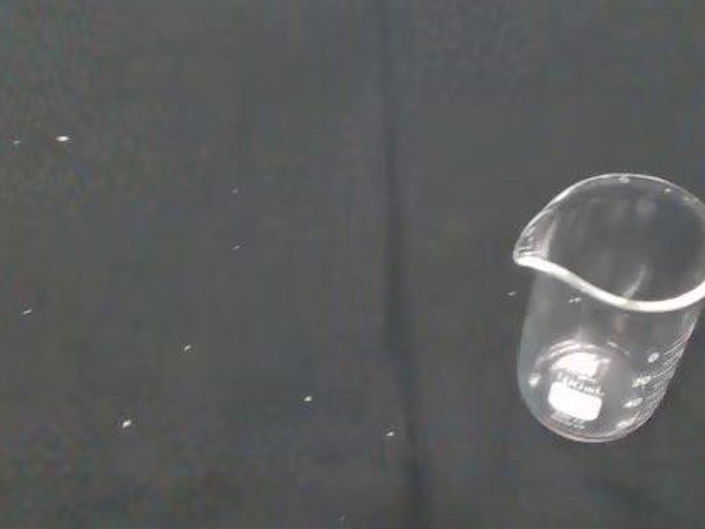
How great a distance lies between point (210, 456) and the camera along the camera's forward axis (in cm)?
32.8

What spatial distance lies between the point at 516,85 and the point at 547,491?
19.8cm

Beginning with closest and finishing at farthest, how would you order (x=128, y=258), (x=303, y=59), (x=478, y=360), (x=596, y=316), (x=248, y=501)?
1. (x=596, y=316)
2. (x=248, y=501)
3. (x=478, y=360)
4. (x=128, y=258)
5. (x=303, y=59)

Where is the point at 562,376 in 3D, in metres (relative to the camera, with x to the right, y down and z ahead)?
(0.065, 0.035, 0.312)

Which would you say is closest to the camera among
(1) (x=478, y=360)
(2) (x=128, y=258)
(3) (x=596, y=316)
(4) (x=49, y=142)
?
(3) (x=596, y=316)

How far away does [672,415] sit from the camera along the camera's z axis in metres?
0.339

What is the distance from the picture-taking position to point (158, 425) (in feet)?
1.100

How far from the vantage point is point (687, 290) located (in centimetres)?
29.9

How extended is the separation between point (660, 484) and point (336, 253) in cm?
14.3

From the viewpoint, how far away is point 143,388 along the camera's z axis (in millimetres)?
344

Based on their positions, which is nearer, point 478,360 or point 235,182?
point 478,360

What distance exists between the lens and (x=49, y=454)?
328 mm

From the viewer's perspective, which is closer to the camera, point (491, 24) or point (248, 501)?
point (248, 501)

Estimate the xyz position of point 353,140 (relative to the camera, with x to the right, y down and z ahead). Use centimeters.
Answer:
(0.0, -5.1, 42.2)

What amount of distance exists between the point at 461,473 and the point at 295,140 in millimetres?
164

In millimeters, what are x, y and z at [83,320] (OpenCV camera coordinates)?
(-93, 20, 362)

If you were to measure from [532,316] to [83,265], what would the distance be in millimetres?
166

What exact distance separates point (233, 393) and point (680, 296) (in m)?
0.151

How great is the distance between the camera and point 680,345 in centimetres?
30.1

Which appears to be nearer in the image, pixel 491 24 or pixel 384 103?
pixel 384 103

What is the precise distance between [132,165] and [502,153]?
0.490ft

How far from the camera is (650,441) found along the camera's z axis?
33.2cm

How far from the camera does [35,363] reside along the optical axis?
0.350m
